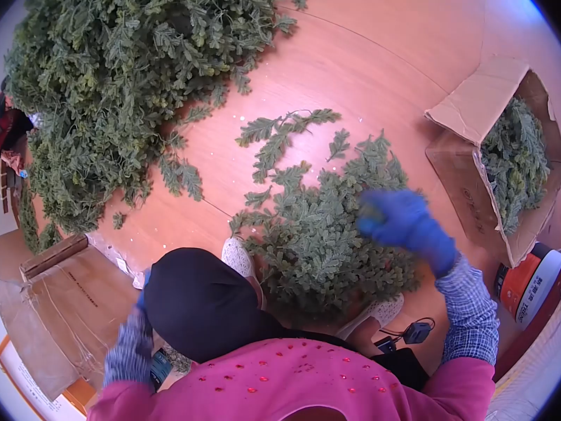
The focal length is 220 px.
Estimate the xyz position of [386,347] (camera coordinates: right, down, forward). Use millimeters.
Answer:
(362, 461, 556)

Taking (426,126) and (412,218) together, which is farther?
(426,126)

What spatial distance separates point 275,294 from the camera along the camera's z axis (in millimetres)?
548

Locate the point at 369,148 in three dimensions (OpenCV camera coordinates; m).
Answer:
(0.204, -0.141, 0.448)

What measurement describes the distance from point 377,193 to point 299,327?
47.9 cm

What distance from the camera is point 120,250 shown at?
72.1cm

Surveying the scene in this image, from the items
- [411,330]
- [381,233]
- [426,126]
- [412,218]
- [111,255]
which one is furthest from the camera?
[111,255]

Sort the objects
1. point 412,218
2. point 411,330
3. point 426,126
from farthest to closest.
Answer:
1. point 411,330
2. point 426,126
3. point 412,218

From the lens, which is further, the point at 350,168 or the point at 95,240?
the point at 95,240

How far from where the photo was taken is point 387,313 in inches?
20.38

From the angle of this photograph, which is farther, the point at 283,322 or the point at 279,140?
the point at 283,322

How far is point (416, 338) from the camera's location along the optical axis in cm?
52.1

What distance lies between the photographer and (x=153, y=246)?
2.184 feet

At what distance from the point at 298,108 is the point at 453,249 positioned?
435mm

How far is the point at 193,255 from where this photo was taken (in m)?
0.23

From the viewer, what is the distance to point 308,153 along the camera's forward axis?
0.50 meters

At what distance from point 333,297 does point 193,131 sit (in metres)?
0.56

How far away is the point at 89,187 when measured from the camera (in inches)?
20.08

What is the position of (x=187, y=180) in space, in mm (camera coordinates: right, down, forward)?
(-257, -84, 556)

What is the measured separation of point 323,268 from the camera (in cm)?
39.2

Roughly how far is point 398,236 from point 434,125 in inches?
14.65

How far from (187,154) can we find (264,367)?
547 millimetres

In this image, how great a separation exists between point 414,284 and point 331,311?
26.0 cm
